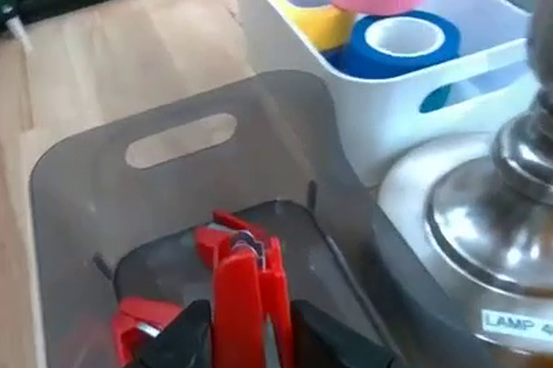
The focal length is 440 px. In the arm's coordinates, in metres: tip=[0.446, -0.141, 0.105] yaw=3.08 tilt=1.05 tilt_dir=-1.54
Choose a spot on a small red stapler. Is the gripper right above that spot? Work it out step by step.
Small red stapler: pixel (245, 316)
Going straight down, the gripper lands at: (257, 317)
Error right in the picture ~ -0.002 m
Error up in the picture ~ -0.007 m
Picture right, in the arm's axes = (cos(yaw), sin(yaw)) = (cos(3.08), sin(3.08)) = (-0.998, 0.062)
Picture up, in the arm's axes = (-sin(yaw), cos(yaw)) = (-0.062, -0.998)
Move = error right * picture right + error up * picture up = -0.002 * (-0.998, 0.062) + (-0.007) * (-0.062, -0.998) = (0.002, 0.007) m
Target = tip + move = (0.446, -0.141) + (0.002, 0.007) = (0.448, -0.134) m
Length of the move = sqrt(0.002**2 + 0.007**2) = 0.007 m
Lined up (within 0.02 m)? 0.007 < 0.02, so yes
